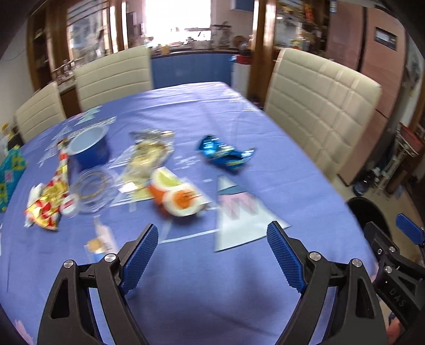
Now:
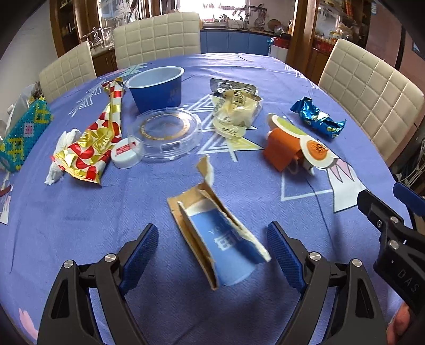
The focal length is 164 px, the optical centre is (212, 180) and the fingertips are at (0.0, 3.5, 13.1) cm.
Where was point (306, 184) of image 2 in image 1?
[190, 226]
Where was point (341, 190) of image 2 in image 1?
[232, 227]
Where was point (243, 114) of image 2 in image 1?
[143, 167]
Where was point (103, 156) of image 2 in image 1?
[58, 209]
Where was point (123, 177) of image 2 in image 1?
[69, 224]
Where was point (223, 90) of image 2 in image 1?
[141, 141]
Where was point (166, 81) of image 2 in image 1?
[91, 145]
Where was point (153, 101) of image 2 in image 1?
[86, 161]
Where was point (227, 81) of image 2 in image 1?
[141, 133]
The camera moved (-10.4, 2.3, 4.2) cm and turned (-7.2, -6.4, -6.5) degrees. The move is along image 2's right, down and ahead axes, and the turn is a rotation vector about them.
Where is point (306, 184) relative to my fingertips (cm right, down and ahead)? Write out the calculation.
Same point in image 1: (190, 226)
Lens distortion: too large to triangulate
Depth by eye: about 14.3 cm
Right of the camera: about 9.3 cm
Down from the camera: about 0.4 cm
From the fingertips = (right, down, depth) - fingertips = (9.3, 0.4, 14.3) - (0.0, 3.5, 13.1) = (9.3, -3.1, 1.2) cm
Between the fingers? no
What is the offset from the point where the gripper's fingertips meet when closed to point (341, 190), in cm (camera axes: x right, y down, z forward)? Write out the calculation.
Same point in image 1: (232, 227)
Lens distortion: too large to triangulate
Depth by eye: about 13.8 cm
Right of the camera: about 14.1 cm
Down from the camera: about 1.1 cm
From the fingertips = (right, down, depth) - fingertips = (14.1, 1.1, 13.8) - (0.0, 3.5, 13.1) = (14.1, -2.4, 0.7) cm
Between the fingers? no
